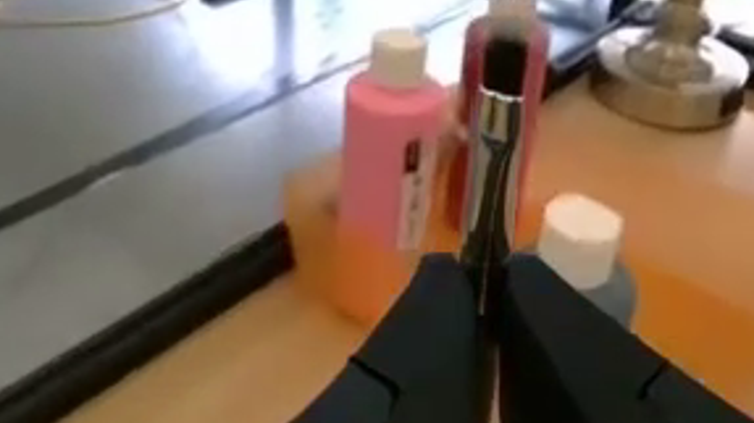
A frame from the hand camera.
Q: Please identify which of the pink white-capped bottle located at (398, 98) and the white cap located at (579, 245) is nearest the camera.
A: The white cap
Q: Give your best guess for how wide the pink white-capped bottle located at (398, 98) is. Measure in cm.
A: ~4.6 cm
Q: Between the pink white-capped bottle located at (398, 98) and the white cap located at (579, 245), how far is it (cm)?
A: ~14.5 cm
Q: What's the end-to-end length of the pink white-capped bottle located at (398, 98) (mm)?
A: ~114 mm
